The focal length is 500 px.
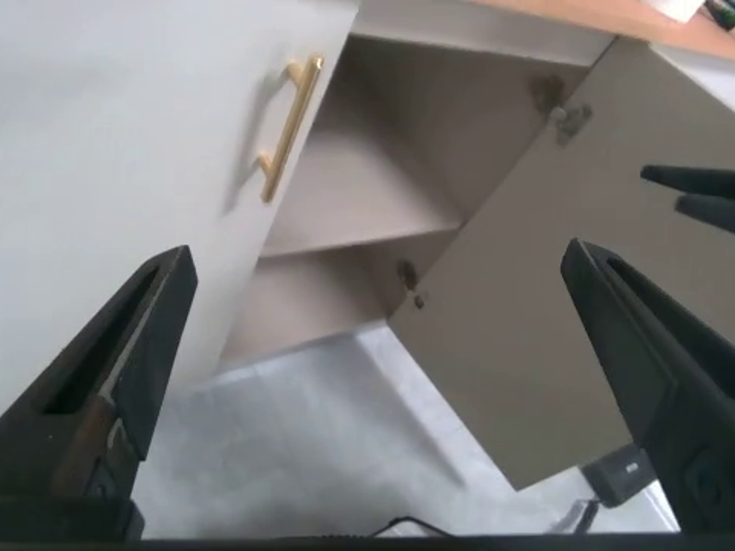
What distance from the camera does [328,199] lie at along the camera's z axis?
721 mm

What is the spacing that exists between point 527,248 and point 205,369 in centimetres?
52.4

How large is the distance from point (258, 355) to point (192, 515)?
0.269 meters

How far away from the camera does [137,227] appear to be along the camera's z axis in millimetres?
433

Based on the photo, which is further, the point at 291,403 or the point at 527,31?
the point at 291,403

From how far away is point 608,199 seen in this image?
64.6 centimetres

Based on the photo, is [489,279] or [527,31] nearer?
[527,31]

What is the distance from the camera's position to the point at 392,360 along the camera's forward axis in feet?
3.633

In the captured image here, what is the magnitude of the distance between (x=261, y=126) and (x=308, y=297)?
56.8 cm

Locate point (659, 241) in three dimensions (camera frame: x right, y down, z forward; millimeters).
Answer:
(356, -42, 621)

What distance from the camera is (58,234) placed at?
0.396 metres

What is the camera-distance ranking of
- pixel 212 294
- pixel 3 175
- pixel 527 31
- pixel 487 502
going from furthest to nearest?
pixel 487 502, pixel 212 294, pixel 527 31, pixel 3 175

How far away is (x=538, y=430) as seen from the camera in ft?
2.735

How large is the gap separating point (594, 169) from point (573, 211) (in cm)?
6.2

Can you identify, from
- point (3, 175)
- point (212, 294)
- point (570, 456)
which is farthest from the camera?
point (570, 456)

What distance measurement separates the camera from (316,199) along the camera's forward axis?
0.709 meters

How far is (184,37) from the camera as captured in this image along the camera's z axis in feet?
0.987

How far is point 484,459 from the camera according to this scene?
105.2cm

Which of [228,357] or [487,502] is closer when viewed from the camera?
[228,357]

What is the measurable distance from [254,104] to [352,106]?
56.7cm

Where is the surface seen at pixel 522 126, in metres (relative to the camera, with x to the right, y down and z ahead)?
(0.217, -0.209, 0.709)

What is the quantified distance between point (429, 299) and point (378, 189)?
23.8cm

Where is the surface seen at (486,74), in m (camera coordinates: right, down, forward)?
(0.175, -0.298, 0.749)
